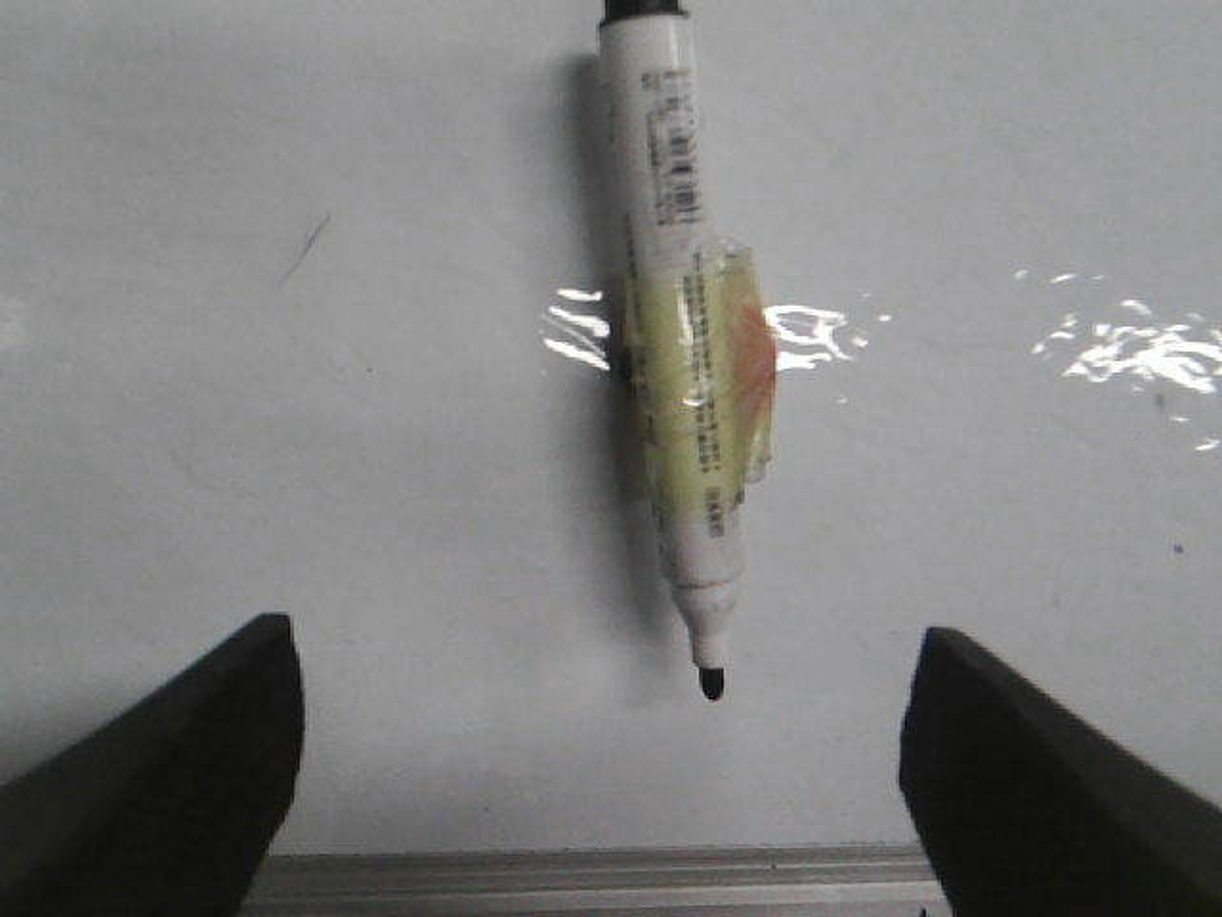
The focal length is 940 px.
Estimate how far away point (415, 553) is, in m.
0.194
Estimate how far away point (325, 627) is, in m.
0.194
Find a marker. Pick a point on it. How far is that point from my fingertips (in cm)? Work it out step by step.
Where the fingertips would meet: at (609, 688), depth ~ 11.6 cm
Marker: at (701, 352), depth ~ 16.9 cm
Forward = object depth - fingertip depth = 16.9 - 11.6 = 5.3 cm
Right of the fingertips ~ 1.6 cm
Down from the fingertips ~ -4.5 cm
Straight-line distance = sqrt(forward**2 + right**2 + down**2) = sqrt(5.3**2 + 1.6**2 + (-4.5)**2) = 7.1 cm
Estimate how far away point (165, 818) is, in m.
0.081
